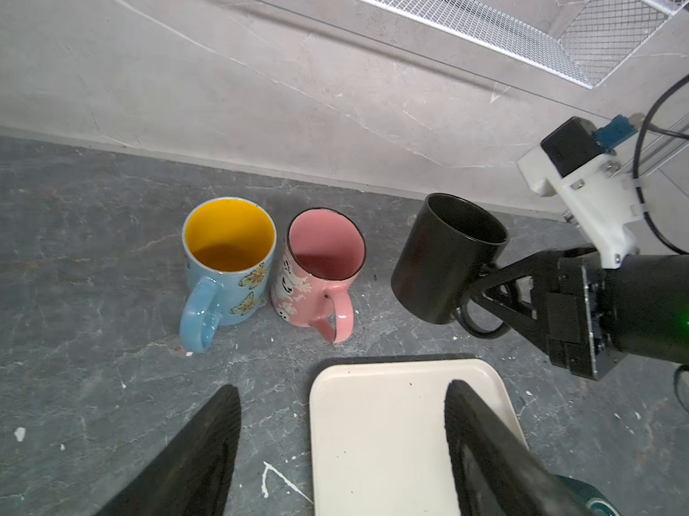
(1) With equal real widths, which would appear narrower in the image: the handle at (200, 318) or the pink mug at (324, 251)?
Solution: the pink mug
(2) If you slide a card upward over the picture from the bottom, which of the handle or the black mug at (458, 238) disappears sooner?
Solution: the handle
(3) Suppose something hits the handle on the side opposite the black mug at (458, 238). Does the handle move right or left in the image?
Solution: right
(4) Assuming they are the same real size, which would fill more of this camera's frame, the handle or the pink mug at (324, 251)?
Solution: the handle
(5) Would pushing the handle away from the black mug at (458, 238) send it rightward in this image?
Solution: no
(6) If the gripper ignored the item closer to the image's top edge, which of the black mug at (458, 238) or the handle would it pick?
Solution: the handle
